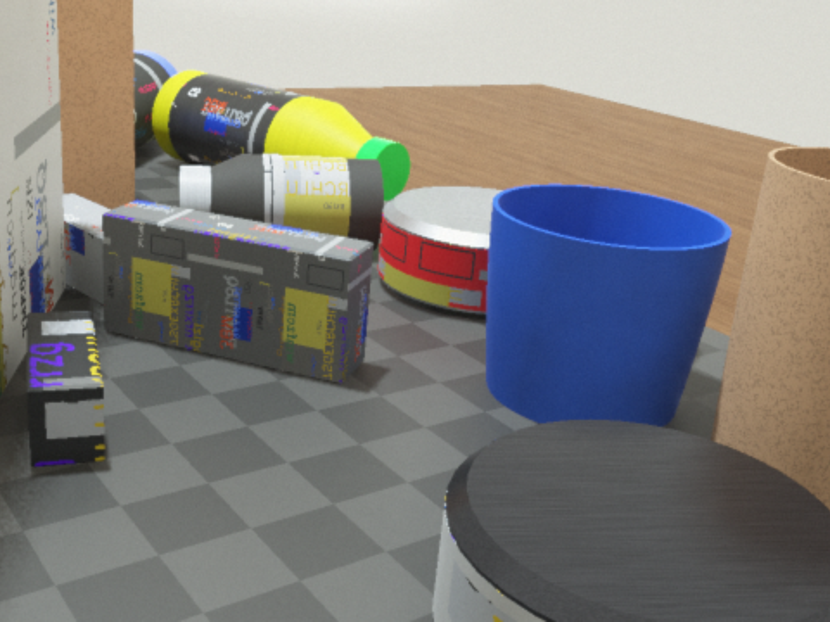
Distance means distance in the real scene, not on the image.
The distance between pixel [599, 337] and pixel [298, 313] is 9.7 cm.
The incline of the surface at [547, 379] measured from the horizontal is 84°.
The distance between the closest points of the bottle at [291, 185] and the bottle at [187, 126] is 1.4 cm.
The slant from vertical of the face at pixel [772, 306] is 0°.
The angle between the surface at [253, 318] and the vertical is 0°.
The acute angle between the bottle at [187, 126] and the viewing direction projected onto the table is 52°.
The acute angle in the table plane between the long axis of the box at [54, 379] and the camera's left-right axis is 70°.
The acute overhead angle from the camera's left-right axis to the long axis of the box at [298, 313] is 18°.
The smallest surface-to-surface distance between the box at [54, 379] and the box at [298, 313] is 3.4 cm.
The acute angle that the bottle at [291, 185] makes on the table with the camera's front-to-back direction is 76°.
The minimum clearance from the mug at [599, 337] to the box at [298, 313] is 3.8 cm.
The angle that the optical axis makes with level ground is 21°.
